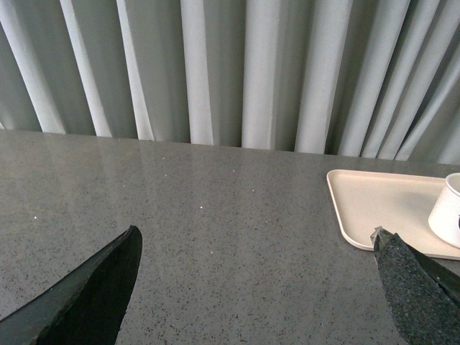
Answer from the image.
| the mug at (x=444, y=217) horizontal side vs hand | right |
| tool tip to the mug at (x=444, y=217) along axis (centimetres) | 24.5 |
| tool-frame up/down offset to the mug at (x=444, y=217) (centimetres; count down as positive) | 18.4 |
